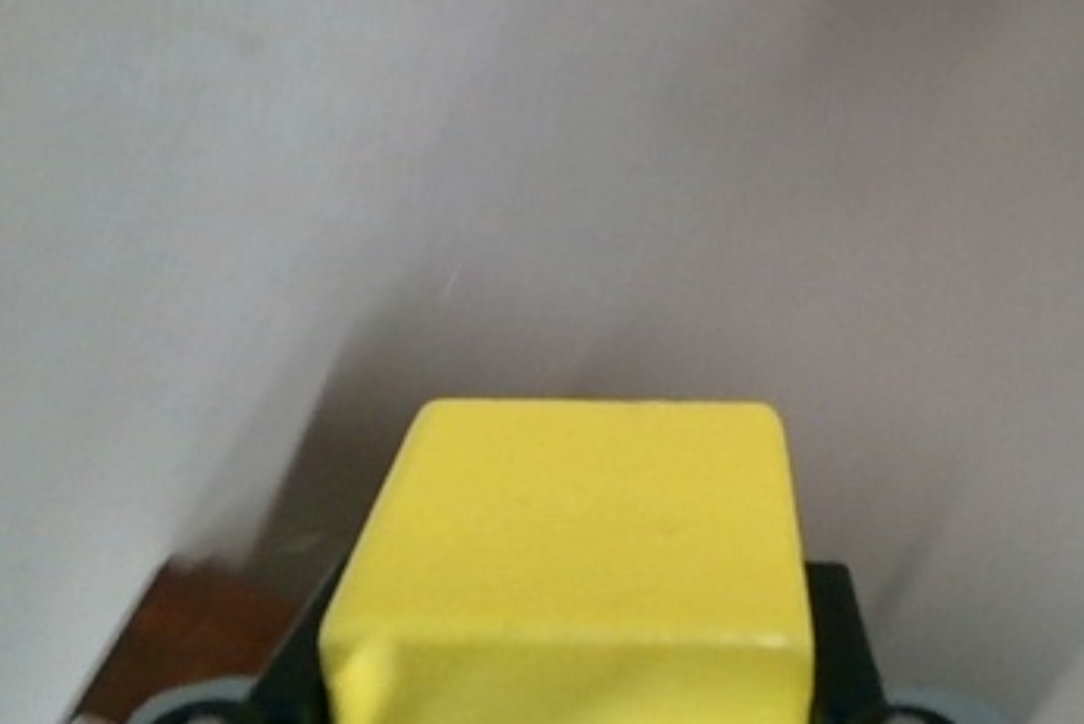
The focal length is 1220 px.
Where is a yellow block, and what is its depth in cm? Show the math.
Position in the image: (568, 622)
Edge pixels: (327, 669), (809, 669)
Span in pixels = 809 - 327 = 482 px
Actual span ~ 4.9 cm
Distance = focal length * actual span / span in pixels = 1220 * 4.9 / 482 = 12.4 cm
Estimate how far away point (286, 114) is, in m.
0.466
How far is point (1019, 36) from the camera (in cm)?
46.6
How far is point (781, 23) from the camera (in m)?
0.462
